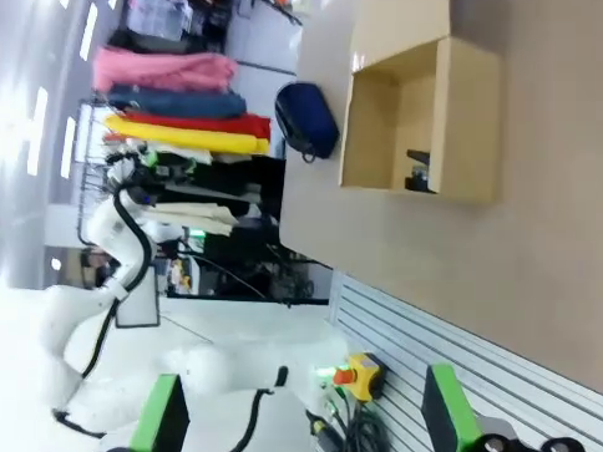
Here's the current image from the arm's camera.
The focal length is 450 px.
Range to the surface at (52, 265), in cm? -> 609.1 centimetres
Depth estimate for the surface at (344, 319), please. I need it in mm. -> 1073 millimetres
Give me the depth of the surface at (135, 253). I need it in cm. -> 99.8 centimetres
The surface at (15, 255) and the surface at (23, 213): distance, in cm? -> 50.3 centimetres
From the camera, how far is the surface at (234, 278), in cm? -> 349.1 centimetres
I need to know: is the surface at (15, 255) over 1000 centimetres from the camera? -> No
